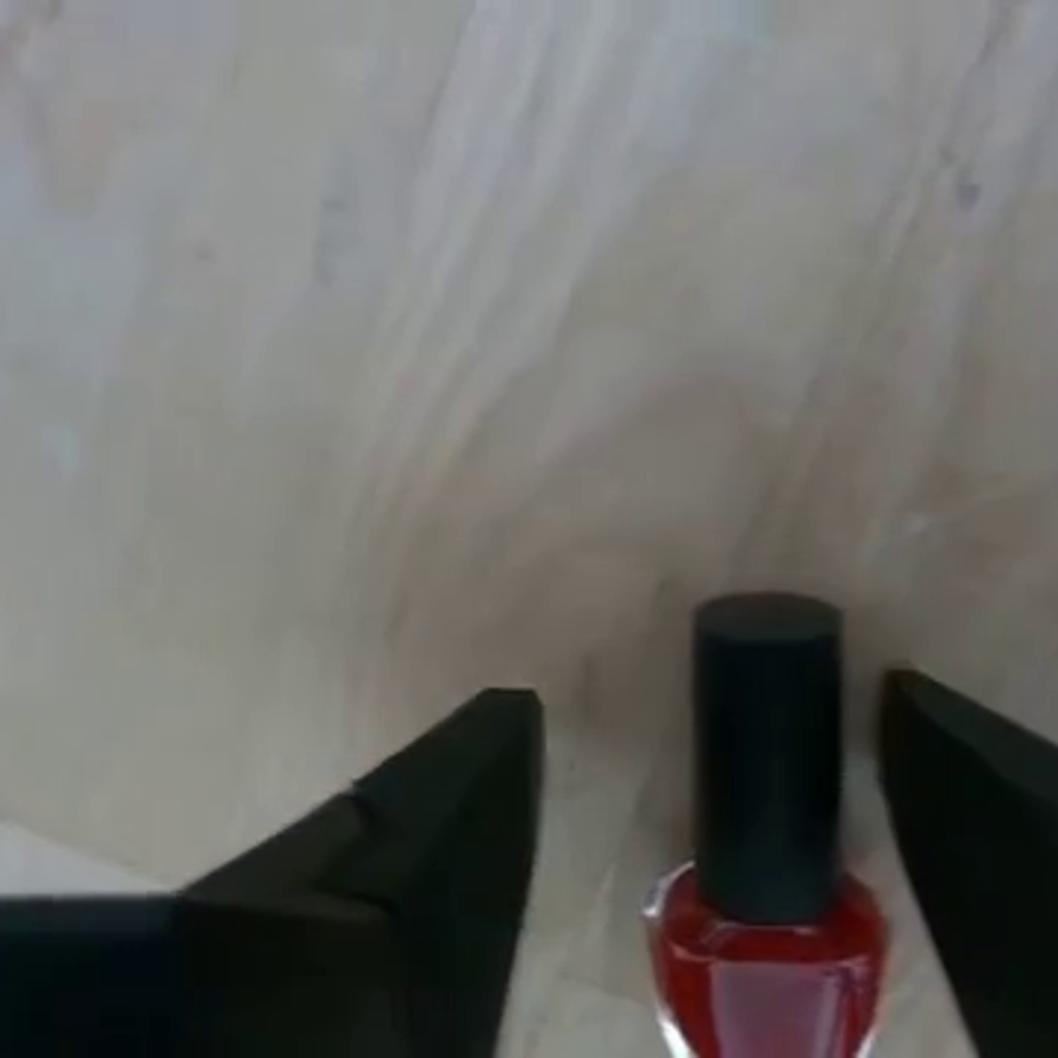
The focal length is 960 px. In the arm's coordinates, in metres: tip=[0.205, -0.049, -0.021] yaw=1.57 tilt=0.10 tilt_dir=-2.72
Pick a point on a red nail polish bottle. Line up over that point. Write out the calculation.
Red nail polish bottle: at (765, 924)
Spot straight below the gripper: (713, 704)
Offset right in the picture ≈ 0.004 m
Offset up in the picture ≈ -0.012 m
Picture right, in the arm's axes = (cos(yaw), sin(yaw)) = (cos(1.57), sin(1.57)) = (0.001, 1.000)
Picture up, in the arm's axes = (-sin(yaw), cos(yaw)) = (-1.000, 0.001)
Move = offset right × picture right + offset up × picture up = 0.004 × (0.001, 1.000) + (-0.012) × (-1.000, 0.001) = (0.012, 0.004) m
Goal = tip + move = (0.205, -0.049) + (0.012, 0.004) = (0.217, -0.045) m
Length of the move = √(0.012² + 0.004²) = 0.013 m
Lined up to begin with (within 0.02 m)? 0.013 < 0.02, so yes
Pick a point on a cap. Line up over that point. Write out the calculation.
Cap: at (765, 633)
Spot straight below the gripper: (713, 704)
Offset right in the picture ≈ 0.003 m
Offset up in the picture ≈ 0.016 m
Picture right, in the arm's axes = (cos(yaw), sin(yaw)) = (cos(1.57), sin(1.57)) = (0.001, 1.000)
Picture up, in the arm's axes = (-sin(yaw), cos(yaw)) = (-1.000, 0.001)
Move = offset right × picture right + offset up × picture up = 0.003 × (0.001, 1.000) + 0.016 × (-1.000, 0.001) = (-0.016, 0.003) m
Goal = tip + move = (0.205, -0.049) + (-0.016, 0.003) = (0.189, -0.046) m
Length of the move = √((-0.016)² + 0.003²) = 0.016 m
Lined up to begin with (within 0.02 m)? 0.016 < 0.02, so yes
